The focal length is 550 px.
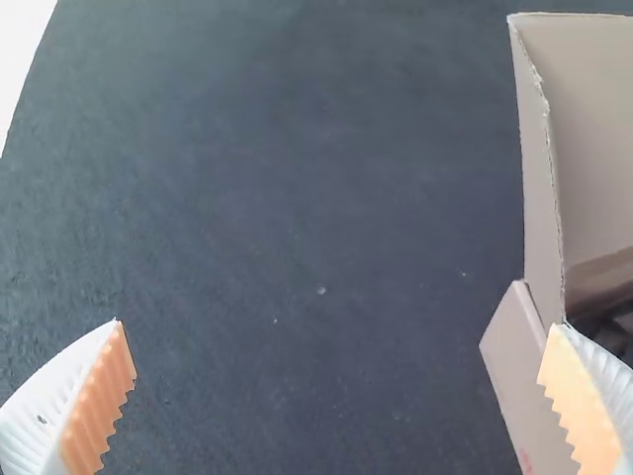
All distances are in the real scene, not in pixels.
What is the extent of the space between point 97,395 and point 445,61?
1.452 ft

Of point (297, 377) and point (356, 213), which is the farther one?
point (356, 213)

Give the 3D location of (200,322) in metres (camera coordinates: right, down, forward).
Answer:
(-0.091, 0.048, 0.340)

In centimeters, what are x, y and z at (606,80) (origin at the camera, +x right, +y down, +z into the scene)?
(13.2, -8.3, 23.0)

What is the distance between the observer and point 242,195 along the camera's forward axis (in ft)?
1.281

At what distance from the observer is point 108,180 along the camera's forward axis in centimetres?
40.0

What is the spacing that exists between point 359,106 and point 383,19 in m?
0.134

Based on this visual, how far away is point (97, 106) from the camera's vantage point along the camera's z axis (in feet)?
1.466

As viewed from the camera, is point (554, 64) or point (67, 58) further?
point (67, 58)

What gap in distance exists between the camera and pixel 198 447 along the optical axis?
11.70 inches

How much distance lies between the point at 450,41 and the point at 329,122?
6.39 inches

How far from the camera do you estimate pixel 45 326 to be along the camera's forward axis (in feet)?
1.100

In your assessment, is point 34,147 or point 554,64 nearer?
point 554,64

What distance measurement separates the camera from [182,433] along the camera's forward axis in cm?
30.1

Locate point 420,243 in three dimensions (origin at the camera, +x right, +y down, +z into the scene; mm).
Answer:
(54, -2, 368)

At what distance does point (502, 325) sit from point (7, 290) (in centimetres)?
35.5

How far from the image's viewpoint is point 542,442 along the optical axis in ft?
0.803

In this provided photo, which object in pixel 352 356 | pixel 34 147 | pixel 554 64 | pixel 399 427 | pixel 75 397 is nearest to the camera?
pixel 75 397

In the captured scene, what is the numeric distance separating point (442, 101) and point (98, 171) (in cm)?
29.3

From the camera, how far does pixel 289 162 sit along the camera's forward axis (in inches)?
15.94

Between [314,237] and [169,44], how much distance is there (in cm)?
27.8

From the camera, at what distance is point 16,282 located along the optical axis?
353 mm

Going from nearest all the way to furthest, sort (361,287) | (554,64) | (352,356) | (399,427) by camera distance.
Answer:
(554,64)
(399,427)
(352,356)
(361,287)
